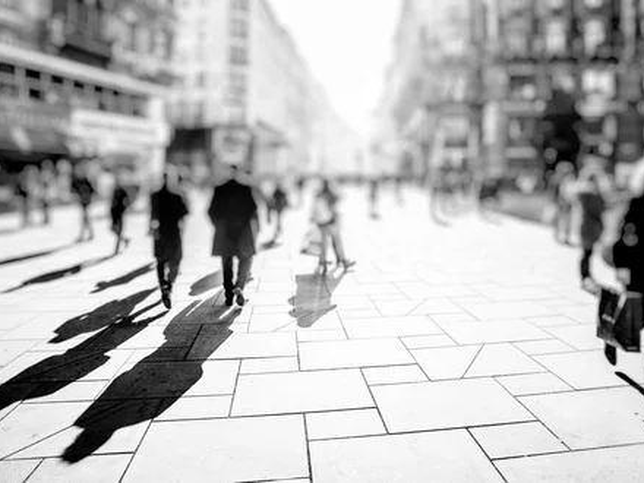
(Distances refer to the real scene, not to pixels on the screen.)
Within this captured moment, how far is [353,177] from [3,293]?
6458cm

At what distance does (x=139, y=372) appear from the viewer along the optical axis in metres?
3.84

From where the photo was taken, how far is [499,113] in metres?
38.7

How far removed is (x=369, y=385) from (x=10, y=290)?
5392mm

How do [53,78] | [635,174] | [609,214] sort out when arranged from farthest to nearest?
[53,78]
[609,214]
[635,174]

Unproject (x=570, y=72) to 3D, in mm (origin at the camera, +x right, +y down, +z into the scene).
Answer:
(19872, -13531, 38574)

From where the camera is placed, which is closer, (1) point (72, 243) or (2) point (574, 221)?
(1) point (72, 243)

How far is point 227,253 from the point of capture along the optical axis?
18.9ft

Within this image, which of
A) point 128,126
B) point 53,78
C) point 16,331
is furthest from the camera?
point 128,126

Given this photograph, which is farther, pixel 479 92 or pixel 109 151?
pixel 479 92

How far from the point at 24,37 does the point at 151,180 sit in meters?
8.34

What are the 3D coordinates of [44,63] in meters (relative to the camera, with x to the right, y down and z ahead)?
(-11.73, -7.52, 20.73)

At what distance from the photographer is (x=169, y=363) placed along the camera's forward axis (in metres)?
4.02

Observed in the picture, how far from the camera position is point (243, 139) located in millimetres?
42517

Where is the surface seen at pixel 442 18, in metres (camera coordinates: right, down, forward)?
(11.02, -20.34, 44.09)

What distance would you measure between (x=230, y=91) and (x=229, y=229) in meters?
38.8

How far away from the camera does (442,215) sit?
19.1 m

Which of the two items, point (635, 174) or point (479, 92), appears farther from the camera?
point (479, 92)

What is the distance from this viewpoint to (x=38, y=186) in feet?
49.7

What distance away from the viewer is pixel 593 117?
38.8 m

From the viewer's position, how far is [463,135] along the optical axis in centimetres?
4297

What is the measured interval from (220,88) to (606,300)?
41.6 metres

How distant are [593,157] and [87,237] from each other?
38.5 m
